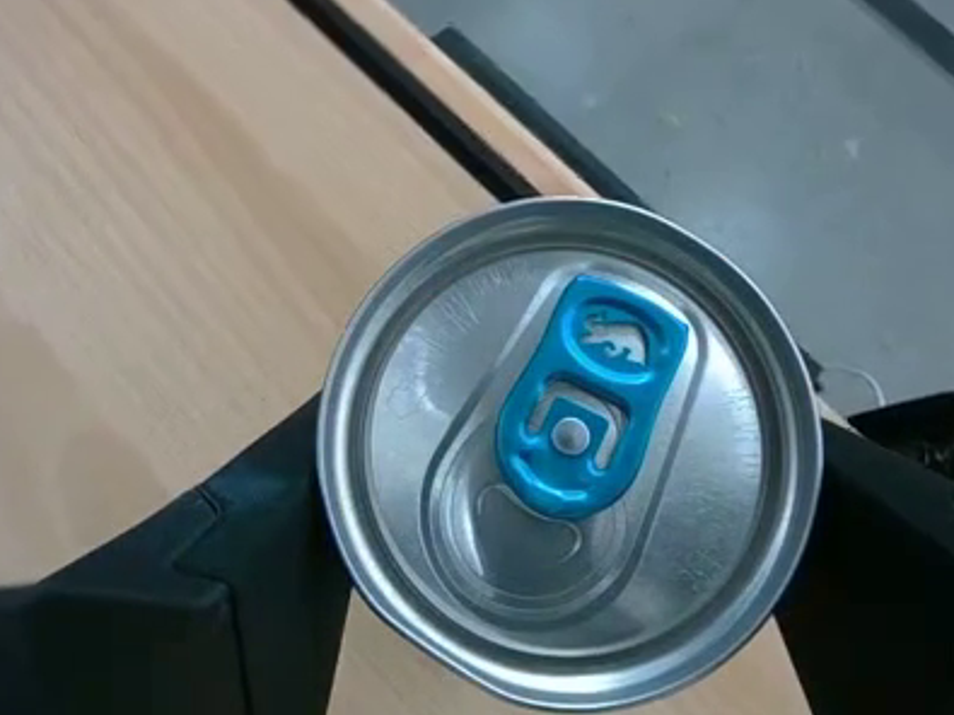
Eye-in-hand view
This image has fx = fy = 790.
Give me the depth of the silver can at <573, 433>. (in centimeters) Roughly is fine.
8
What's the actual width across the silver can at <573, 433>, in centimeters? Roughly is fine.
5
